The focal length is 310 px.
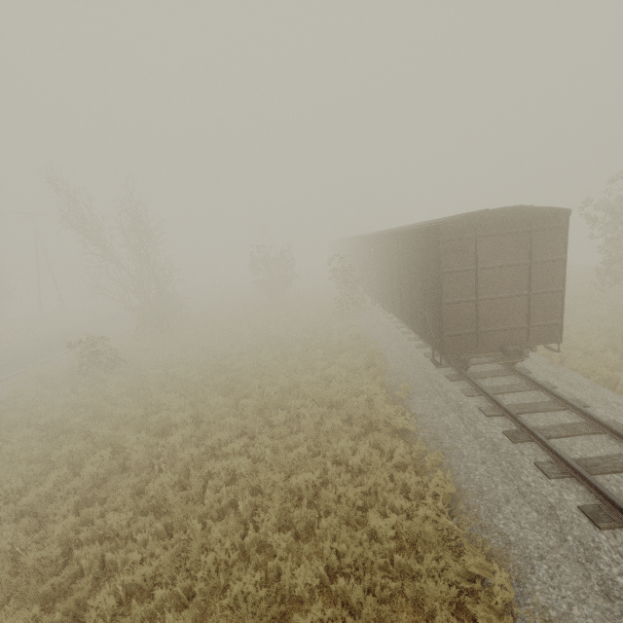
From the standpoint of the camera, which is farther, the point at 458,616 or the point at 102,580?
the point at 102,580

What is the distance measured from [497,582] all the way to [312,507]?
346cm

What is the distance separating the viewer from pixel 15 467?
8.67 m

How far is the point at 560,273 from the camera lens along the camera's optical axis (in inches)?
334

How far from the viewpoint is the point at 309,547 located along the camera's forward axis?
556 centimetres

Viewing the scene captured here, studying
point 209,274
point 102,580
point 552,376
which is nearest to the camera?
point 102,580

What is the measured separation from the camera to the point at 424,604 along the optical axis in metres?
4.43

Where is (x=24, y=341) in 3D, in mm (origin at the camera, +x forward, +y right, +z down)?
(25484, -23454, 2429)

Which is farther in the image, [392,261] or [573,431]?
[392,261]

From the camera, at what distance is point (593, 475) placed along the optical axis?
565cm

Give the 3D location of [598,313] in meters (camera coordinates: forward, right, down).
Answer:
(14.98, 13.78, 0.12)

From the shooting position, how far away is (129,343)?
1992cm

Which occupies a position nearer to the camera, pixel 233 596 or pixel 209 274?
pixel 233 596

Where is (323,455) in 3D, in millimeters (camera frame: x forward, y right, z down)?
(8055, 315, 3713)

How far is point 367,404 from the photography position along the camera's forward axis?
31.9 feet

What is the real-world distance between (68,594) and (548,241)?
1281 centimetres

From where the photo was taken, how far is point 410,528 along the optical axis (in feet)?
17.4

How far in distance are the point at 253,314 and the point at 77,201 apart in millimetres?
13986

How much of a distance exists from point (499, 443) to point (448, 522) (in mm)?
2273

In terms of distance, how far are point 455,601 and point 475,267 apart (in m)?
7.05

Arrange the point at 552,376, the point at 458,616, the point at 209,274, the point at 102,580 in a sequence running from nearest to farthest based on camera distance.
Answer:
the point at 458,616, the point at 102,580, the point at 552,376, the point at 209,274

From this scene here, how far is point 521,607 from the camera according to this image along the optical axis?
13.4ft

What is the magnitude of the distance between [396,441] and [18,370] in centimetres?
2099
